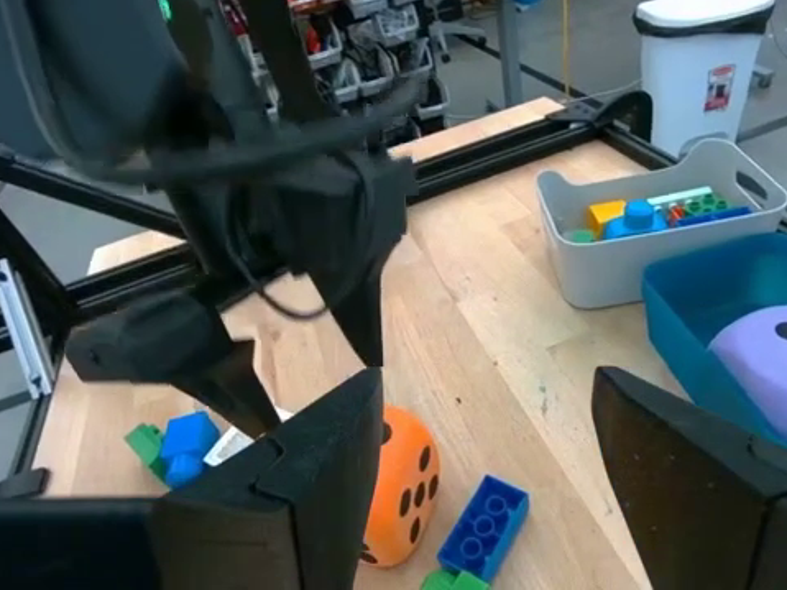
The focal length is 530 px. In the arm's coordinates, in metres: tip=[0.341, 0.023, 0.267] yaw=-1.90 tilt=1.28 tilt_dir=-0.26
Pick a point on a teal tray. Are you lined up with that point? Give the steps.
Teal tray: pixel (695, 303)
Where the gripper would land if it went straight down: below the image
Gap right in the image ≈ 0.161 m
Gap up in the image ≈ 0.281 m
Image right, in the arm's axes = (cos(yaw), sin(yaw)) = (cos(-1.90), sin(-1.90)) = (-0.323, -0.946)
Image up, in the arm's axes = (-sin(yaw), cos(yaw)) = (0.946, -0.323)
Move = gap right × image right + gap up × image up = 0.161 × (-0.323, -0.946) + 0.281 × (0.946, -0.323) = (0.214, -0.243) m
Goal = tip + move = (0.341, 0.023) + (0.214, -0.243) = (0.555, -0.220) m
Length of the move = √(0.214² + (-0.243)²) = 0.324 m
Lined up (within 0.02 m)? 0.324 ≥ 0.02, so no
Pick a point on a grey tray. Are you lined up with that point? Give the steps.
Grey tray: pixel (597, 260)
Where the gripper would land if it went straight down: below the image
Gap right in the image ≈ 0.083 m
Gap up in the image ≈ 0.298 m
Image right, in the arm's axes = (cos(yaw), sin(yaw)) = (cos(-1.90), sin(-1.90)) = (-0.323, -0.946)
Image up, in the arm's axes = (-sin(yaw), cos(yaw)) = (0.946, -0.323)
Move = gap right × image right + gap up × image up = 0.083 × (-0.323, -0.946) + 0.298 × (0.946, -0.323) = (0.255, -0.175) m
Goal = tip + move = (0.341, 0.023) + (0.255, -0.175) = (0.596, -0.152) m
Length of the move = √(0.255² + (-0.175)²) = 0.309 m
Lined up (within 0.02 m)? 0.309 ≥ 0.02, so no
